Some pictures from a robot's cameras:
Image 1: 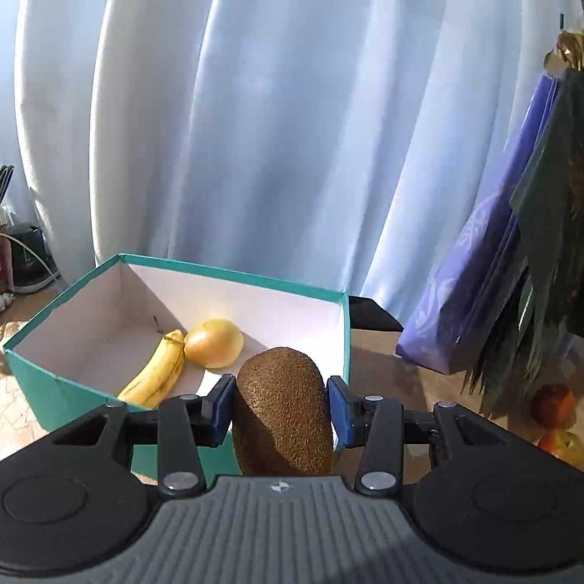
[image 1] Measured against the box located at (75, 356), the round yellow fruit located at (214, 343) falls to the right in the image.
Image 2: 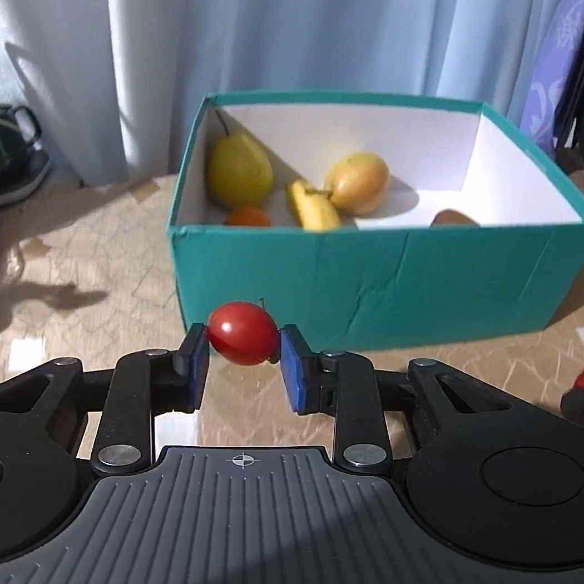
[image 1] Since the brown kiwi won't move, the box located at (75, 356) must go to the right in the image to meet it.
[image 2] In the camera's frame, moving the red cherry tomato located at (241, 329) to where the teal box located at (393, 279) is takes 87 mm right, 7 mm up and 84 mm forward.
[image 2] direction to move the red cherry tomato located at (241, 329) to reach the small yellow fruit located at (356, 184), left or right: right
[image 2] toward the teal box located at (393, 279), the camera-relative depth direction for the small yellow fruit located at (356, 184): closer
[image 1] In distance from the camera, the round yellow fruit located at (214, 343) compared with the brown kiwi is farther.
